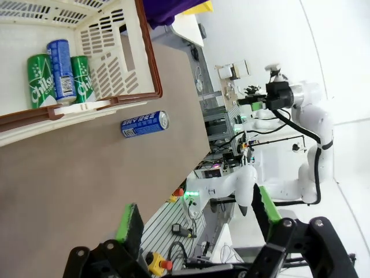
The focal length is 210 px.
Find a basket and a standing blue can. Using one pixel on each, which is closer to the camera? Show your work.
Basket: at (145, 69), depth: about 38.1 cm
Standing blue can: at (145, 122), depth: about 53.6 cm
Compare the depths: 38.1 < 53.6
Closer: basket
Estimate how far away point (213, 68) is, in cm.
431.9
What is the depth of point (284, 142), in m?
3.786
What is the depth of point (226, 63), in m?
4.165
